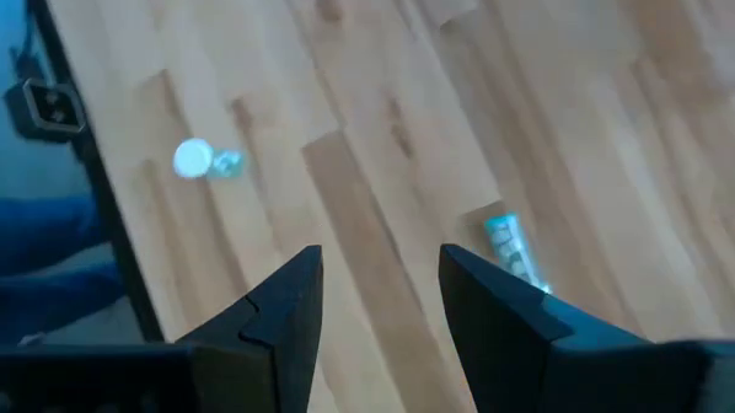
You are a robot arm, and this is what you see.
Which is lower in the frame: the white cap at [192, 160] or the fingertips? the fingertips
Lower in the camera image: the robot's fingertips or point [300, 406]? point [300, 406]
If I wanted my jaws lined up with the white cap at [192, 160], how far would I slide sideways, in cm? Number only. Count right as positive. -12
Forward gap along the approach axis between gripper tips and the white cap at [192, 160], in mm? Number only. 181
